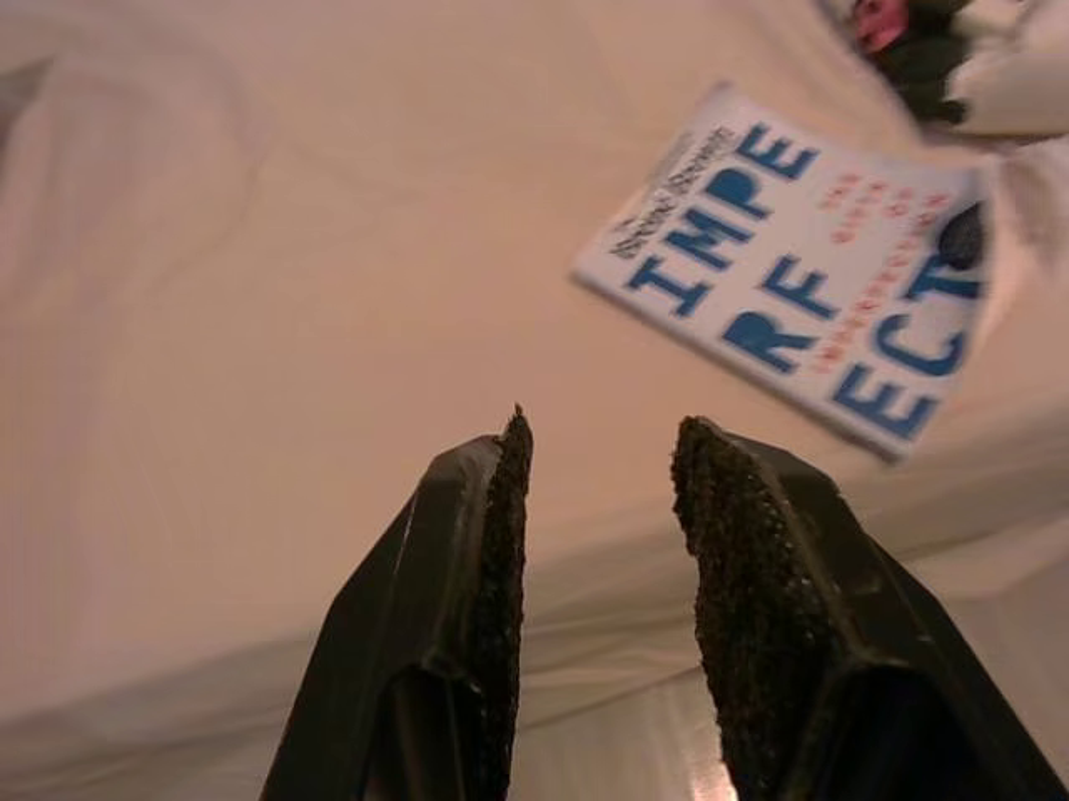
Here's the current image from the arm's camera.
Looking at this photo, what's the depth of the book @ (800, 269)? approx. 36.5 cm
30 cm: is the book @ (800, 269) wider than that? no
